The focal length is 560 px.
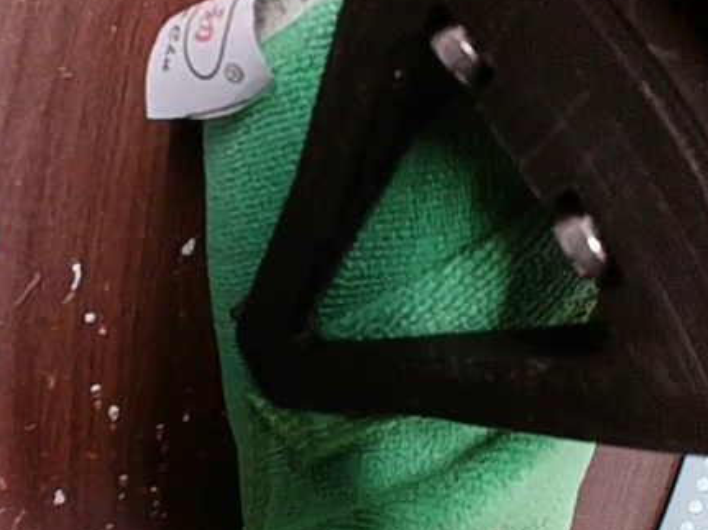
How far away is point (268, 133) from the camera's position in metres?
0.086

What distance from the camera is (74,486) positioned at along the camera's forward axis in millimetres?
101

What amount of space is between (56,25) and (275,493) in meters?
0.097

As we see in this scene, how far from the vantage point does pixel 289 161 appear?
8.6 cm

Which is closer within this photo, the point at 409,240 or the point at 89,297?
the point at 409,240

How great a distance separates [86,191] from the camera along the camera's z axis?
0.097 m

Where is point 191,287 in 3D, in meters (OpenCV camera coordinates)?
(-0.033, 0.005, 0.111)

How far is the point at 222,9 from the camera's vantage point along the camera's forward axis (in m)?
0.087

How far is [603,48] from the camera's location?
0.130ft

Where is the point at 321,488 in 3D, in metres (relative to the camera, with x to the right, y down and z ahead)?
(-0.005, 0.039, 0.091)

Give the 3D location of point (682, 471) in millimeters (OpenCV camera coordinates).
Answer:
(212, 129, 297)

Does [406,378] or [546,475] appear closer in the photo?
[406,378]

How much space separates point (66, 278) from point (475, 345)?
7.6 cm

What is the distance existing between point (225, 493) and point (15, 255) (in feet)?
0.236

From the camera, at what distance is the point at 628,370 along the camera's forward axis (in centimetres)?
4.8

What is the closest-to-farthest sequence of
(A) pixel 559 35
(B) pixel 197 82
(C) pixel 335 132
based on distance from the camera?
(A) pixel 559 35 → (C) pixel 335 132 → (B) pixel 197 82

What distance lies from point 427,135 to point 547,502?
8.0 centimetres

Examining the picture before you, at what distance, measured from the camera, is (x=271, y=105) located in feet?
0.280

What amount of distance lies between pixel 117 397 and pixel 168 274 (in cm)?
2.8

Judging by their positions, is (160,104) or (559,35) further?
(160,104)

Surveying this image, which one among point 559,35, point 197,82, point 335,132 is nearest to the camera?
point 559,35

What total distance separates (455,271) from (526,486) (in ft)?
0.162

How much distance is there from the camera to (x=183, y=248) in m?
0.110
